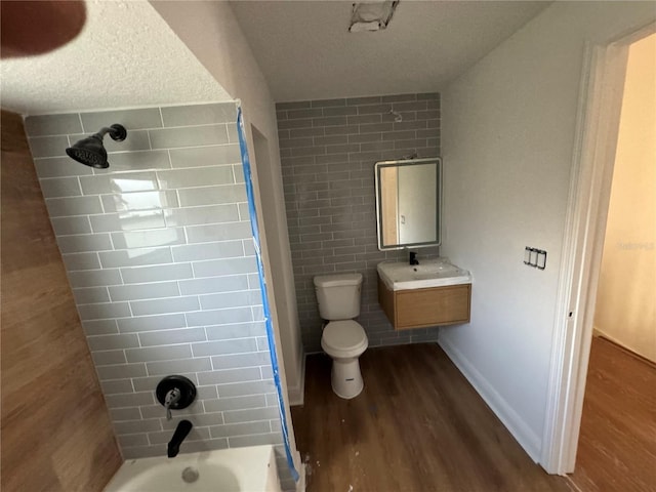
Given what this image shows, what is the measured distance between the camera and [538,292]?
1332 millimetres

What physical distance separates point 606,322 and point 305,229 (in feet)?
9.52

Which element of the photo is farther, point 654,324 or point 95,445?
point 654,324

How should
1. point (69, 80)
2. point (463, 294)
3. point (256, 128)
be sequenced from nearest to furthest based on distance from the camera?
point (69, 80) < point (256, 128) < point (463, 294)

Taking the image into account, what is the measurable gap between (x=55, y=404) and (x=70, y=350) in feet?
0.60

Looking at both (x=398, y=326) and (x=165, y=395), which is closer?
(x=165, y=395)

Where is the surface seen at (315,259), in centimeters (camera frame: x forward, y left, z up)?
(233, 12, -12)

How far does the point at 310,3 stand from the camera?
1008 mm

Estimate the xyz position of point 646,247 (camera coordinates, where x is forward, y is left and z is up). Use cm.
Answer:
(200, -247, -1)

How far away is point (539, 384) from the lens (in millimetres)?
1378

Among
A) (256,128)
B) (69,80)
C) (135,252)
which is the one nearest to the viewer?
(69,80)

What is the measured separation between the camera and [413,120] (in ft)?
7.07

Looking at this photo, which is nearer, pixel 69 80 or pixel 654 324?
pixel 69 80

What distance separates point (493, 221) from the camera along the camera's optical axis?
1636 millimetres

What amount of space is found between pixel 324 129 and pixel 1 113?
1.74 metres

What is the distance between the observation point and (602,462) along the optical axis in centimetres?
137

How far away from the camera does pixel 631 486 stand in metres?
1.26

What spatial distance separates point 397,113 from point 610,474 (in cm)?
256

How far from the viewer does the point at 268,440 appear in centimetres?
123

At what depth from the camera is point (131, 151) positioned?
96cm

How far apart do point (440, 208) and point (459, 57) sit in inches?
44.0

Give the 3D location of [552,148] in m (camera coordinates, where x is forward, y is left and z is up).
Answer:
(1.19, -1.04, 0.45)

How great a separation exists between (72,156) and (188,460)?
1328 mm
